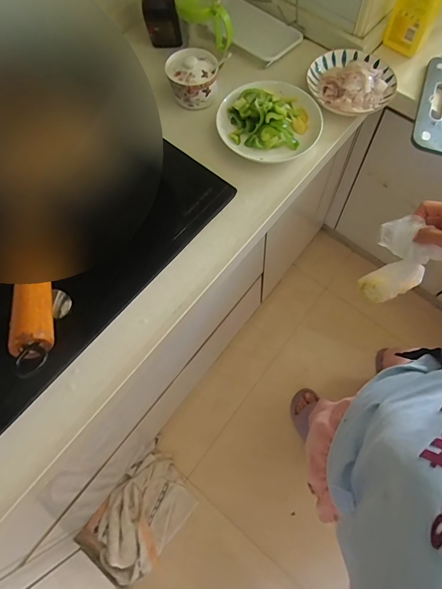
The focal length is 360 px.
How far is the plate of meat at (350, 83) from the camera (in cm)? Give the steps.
Edge pixels: (306, 82), (396, 82)
True size: about 18.6 cm
Size in pixels = 396 - 306 = 90 px
Depth = focal length * true size / size in pixels = 360 * 18.6 / 90 = 74.4 cm
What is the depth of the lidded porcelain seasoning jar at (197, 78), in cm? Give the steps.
Edge pixels: (169, 57), (230, 57)
True size: about 12.1 cm
Size in pixels = 230 - 169 = 61 px
Depth = focal length * true size / size in pixels = 360 * 12.1 / 61 = 71.4 cm
